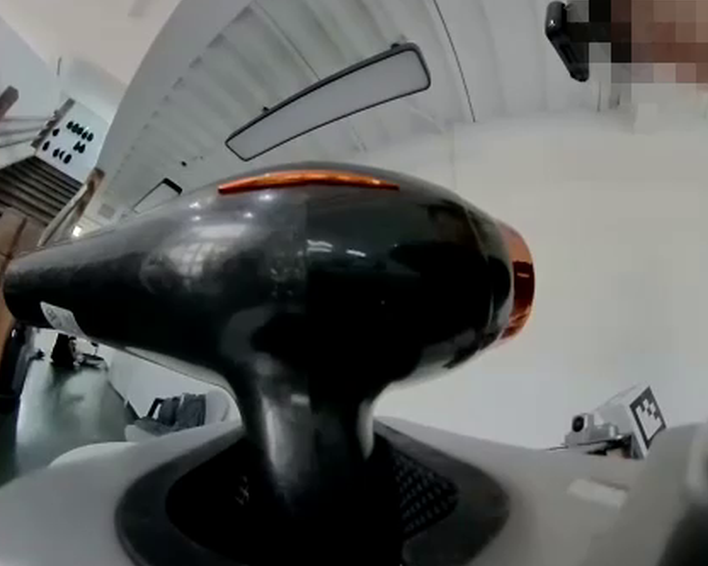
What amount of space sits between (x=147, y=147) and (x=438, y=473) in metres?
3.091

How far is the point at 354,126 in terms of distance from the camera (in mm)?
1568

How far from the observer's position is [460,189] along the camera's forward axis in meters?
1.260

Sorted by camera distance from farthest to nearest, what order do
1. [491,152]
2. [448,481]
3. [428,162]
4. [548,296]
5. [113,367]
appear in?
[113,367] → [428,162] → [491,152] → [548,296] → [448,481]

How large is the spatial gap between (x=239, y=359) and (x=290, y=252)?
38 mm

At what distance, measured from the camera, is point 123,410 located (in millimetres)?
1984

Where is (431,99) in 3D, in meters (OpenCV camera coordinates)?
(0.465, -1.040, 1.289)

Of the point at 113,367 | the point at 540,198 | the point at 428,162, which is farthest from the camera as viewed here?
the point at 113,367

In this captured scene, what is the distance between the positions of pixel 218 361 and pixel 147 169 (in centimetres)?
341.1

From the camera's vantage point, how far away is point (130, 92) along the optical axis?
106.6cm

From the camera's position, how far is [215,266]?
0.069 metres

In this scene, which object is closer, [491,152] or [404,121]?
[491,152]

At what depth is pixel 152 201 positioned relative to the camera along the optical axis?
2200mm

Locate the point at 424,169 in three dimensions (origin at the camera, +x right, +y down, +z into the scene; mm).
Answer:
(417, -657, 1423)

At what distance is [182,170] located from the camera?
223.5cm

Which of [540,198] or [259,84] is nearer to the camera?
[540,198]

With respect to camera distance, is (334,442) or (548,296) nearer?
(334,442)

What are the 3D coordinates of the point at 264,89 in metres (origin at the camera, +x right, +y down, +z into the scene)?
(-0.525, -1.247, 1.350)

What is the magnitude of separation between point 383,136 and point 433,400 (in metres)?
1.584

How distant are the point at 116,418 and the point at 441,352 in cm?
329.6

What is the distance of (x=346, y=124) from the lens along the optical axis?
1.563 metres

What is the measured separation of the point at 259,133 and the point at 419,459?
1610 millimetres

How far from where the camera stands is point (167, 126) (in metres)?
1.659
